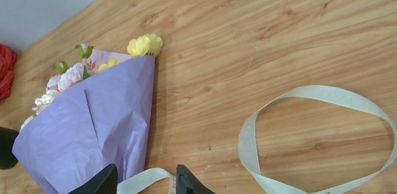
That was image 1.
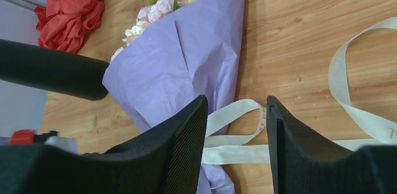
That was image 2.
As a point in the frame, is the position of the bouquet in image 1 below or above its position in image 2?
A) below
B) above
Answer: A
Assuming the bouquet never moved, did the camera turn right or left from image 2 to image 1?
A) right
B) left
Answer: A
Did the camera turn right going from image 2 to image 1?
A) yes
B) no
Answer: A
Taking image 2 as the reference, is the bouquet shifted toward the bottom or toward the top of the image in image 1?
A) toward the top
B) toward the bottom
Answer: B
